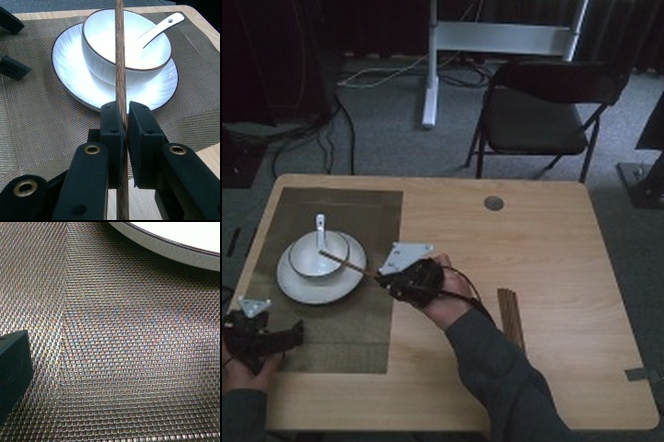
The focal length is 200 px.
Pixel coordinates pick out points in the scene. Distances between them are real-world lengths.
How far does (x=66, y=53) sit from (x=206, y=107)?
229 mm

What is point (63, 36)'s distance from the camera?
28.9cm

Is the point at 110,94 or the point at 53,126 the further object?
the point at 110,94

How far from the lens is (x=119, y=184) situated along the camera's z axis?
82 millimetres

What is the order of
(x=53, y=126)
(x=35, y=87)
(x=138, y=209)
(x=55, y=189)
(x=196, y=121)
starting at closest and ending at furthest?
(x=55, y=189), (x=138, y=209), (x=53, y=126), (x=35, y=87), (x=196, y=121)

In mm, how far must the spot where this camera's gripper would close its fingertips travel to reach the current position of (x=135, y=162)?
32

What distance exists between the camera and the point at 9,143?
0.712 feet

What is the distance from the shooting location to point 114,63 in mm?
214

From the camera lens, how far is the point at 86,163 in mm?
65

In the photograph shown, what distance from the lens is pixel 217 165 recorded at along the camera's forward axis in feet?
0.856

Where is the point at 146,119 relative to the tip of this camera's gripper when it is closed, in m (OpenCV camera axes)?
(0.011, -0.002, -0.025)

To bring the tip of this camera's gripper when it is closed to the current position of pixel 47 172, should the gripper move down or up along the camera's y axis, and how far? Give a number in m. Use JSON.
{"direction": "down", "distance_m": 0.060}

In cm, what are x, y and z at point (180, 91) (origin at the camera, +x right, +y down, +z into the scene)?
(11.1, -3.0, 32.0)

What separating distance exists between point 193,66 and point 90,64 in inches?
8.39

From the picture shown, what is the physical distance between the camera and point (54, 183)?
0.216 feet

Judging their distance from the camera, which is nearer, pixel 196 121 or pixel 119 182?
pixel 119 182

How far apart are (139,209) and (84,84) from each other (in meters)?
0.168

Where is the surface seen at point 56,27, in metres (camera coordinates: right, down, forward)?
(-0.093, -0.142, 0.340)

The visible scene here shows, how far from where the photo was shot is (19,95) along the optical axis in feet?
0.831

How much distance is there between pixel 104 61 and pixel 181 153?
163mm

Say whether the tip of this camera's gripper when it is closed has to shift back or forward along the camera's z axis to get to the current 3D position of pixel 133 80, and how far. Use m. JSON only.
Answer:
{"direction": "forward", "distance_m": 0.119}

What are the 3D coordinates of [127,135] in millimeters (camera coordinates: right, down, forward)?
(9, 13, 105)

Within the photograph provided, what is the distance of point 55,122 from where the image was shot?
0.797ft

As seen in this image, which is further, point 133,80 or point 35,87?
point 35,87

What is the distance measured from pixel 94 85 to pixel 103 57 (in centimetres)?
6.9

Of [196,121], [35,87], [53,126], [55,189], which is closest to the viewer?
[55,189]

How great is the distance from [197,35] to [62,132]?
0.357 metres
